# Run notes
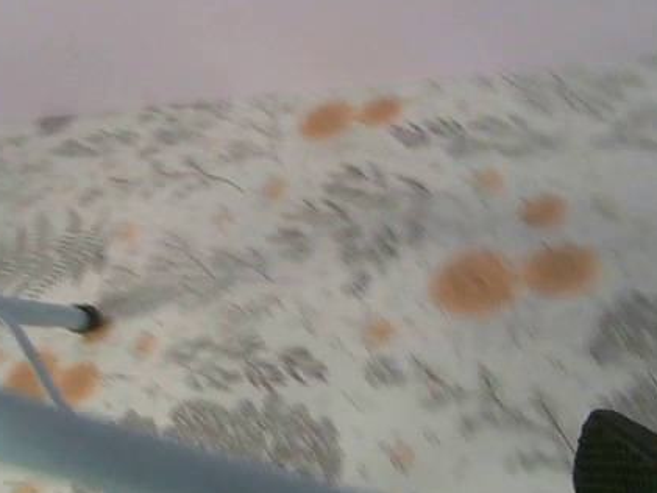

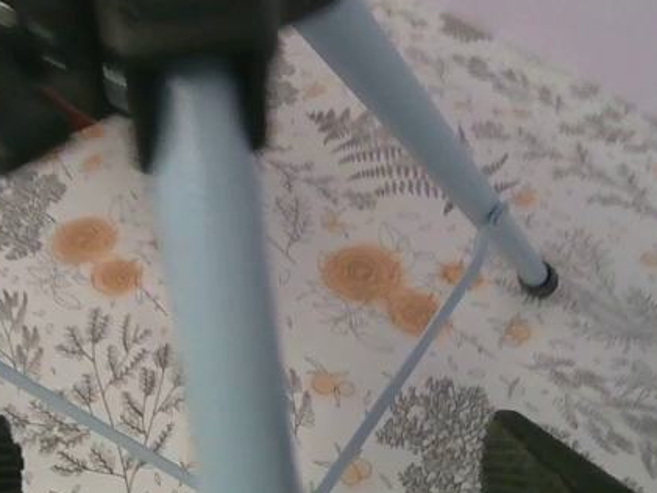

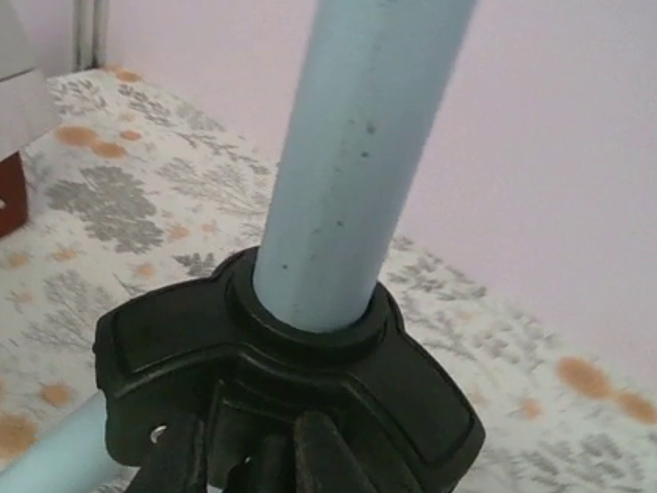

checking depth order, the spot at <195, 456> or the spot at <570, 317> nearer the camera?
spot at <195, 456>

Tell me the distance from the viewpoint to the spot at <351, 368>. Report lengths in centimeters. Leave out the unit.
10.0

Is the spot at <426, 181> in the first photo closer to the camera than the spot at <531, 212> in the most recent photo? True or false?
true

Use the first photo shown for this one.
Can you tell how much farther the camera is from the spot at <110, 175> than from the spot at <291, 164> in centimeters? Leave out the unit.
7.2

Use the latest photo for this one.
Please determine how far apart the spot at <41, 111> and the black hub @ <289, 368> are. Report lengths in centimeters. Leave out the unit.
5.3

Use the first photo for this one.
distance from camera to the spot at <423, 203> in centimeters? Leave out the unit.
39.2

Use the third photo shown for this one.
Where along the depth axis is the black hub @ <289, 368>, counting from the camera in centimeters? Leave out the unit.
9.8

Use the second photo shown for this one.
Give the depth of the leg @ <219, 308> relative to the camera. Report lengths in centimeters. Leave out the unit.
7.9

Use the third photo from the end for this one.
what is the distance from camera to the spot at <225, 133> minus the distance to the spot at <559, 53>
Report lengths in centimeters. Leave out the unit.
9.3

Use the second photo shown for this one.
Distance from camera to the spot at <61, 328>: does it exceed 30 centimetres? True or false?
true

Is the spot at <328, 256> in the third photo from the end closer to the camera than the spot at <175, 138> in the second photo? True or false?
false

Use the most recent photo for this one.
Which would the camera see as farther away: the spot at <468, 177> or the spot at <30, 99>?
spot at <468, 177>

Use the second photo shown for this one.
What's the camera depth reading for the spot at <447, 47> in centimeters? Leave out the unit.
57.3

